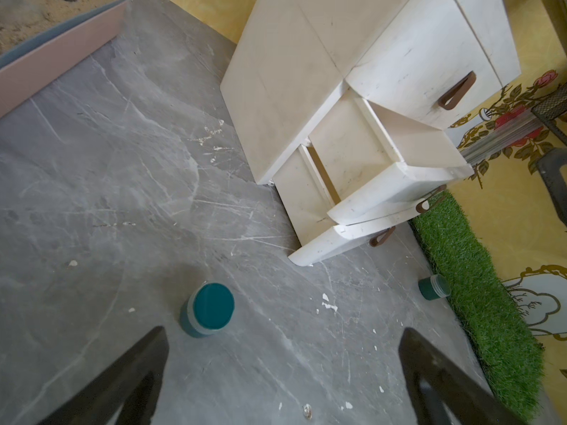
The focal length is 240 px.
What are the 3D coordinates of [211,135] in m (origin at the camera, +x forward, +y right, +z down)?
(0.295, -0.091, -0.092)

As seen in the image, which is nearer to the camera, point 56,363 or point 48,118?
point 56,363

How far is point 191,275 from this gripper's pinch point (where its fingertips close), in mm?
135

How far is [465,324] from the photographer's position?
429 mm

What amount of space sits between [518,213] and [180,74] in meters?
0.889

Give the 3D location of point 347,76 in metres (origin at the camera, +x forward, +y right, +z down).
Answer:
(0.194, 0.052, -0.106)

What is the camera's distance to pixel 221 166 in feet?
0.926

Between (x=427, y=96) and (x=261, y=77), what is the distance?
17.9 cm

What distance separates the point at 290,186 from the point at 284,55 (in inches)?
5.15

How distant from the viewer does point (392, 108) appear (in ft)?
0.758

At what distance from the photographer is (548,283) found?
1.972 ft

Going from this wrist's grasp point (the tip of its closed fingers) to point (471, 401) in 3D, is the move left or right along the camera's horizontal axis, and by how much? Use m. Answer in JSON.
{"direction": "right", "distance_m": 0.048}

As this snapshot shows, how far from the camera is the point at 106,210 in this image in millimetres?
192

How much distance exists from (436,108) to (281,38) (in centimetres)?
19.0

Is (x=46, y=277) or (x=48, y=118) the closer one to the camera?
(x=46, y=277)

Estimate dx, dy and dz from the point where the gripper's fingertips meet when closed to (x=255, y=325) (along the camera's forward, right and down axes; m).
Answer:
(0.123, -0.024, 0.049)

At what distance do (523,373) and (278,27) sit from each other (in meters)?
0.674

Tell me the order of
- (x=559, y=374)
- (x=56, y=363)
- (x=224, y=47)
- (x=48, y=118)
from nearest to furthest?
(x=56, y=363) < (x=48, y=118) < (x=224, y=47) < (x=559, y=374)

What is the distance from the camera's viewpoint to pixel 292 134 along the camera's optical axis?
248mm

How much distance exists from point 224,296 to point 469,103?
366 millimetres

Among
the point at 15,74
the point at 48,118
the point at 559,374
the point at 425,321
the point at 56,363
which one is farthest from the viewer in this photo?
the point at 559,374

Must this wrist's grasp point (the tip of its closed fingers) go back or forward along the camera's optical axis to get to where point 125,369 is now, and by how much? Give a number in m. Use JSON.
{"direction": "back", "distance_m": 0.022}

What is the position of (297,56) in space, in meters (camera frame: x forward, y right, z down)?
(0.232, 0.013, -0.145)

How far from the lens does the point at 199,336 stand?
18.5cm

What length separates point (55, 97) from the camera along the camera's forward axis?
207 millimetres

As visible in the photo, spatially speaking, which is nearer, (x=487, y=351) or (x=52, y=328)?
(x=52, y=328)

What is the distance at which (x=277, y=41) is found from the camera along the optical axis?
0.249 m
